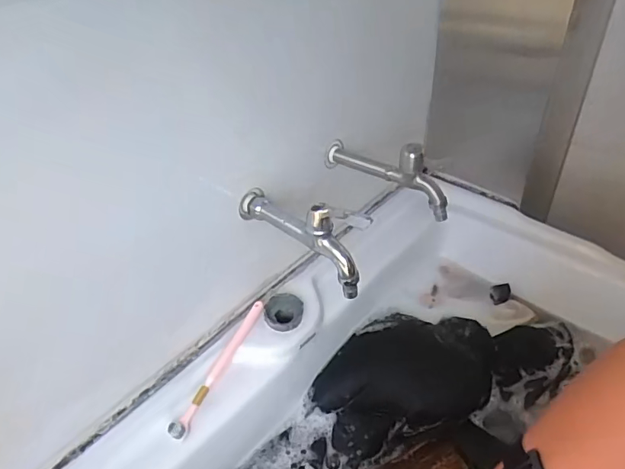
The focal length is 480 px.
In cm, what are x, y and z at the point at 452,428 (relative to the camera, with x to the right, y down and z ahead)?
(18.4, 25.6, 62.9)

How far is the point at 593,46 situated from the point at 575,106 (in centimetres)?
10.6

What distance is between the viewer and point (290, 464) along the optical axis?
2.012 feet

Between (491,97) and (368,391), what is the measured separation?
0.952 m

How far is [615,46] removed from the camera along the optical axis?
796 millimetres

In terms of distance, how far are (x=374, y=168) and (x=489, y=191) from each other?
31.3 centimetres

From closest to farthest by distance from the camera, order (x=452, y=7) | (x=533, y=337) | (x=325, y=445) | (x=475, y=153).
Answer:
1. (x=325, y=445)
2. (x=533, y=337)
3. (x=452, y=7)
4. (x=475, y=153)

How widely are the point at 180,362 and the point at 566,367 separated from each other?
54.6 centimetres

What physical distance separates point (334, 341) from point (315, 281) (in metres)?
0.104

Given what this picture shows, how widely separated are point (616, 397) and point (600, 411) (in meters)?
0.014

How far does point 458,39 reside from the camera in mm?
1156

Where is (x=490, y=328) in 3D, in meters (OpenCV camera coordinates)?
(0.277, 0.146, 0.742)

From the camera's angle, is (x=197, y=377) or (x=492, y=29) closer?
(x=197, y=377)

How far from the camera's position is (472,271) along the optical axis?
85.1 cm

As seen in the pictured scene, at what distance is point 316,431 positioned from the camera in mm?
645

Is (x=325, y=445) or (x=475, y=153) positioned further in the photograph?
(x=475, y=153)

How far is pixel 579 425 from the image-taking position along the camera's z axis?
0.333m

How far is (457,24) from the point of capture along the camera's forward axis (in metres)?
1.168

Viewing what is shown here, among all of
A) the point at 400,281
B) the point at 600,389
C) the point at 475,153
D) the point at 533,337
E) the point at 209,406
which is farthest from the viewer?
the point at 475,153

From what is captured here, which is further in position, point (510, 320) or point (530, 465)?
point (510, 320)

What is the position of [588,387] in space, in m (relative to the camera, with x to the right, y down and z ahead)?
(0.197, 0.109, 0.339)

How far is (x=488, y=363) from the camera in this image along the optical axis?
0.700m

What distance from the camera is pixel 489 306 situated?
0.792 meters
